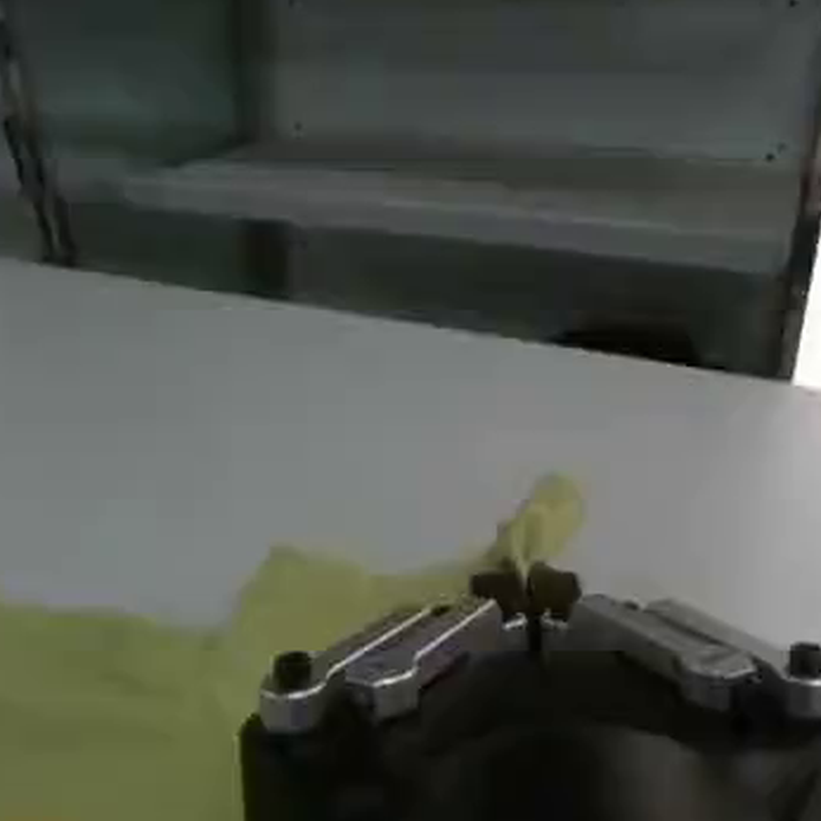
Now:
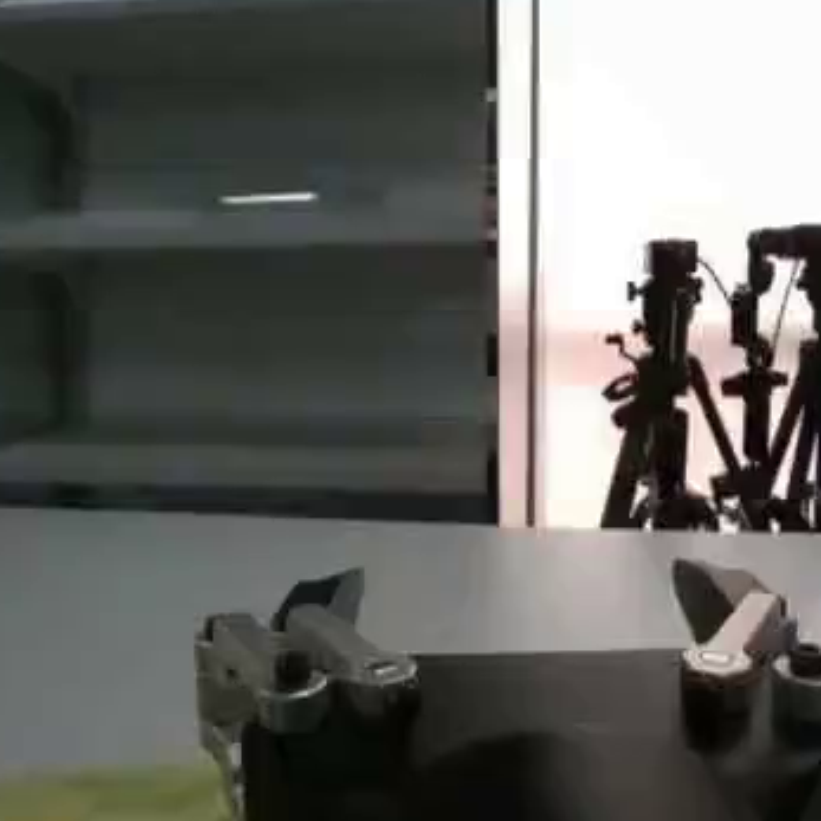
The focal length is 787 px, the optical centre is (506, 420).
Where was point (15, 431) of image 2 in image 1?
[197, 146]
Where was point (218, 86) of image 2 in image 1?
out of view
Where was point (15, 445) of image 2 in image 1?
[197, 164]
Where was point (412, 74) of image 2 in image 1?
out of view
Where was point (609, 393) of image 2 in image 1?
out of view
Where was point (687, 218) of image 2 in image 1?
out of view
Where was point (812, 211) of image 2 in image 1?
out of view
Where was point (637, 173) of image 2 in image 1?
out of view
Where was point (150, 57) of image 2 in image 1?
out of view
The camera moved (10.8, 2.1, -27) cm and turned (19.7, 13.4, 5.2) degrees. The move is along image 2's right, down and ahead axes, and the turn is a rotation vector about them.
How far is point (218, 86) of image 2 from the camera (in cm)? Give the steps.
Same point in image 1: out of view, so can't triangulate
Depth ≈ 148.7 cm
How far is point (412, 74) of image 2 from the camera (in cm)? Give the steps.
Same point in image 1: out of view, so can't triangulate
Depth ≈ 143.8 cm
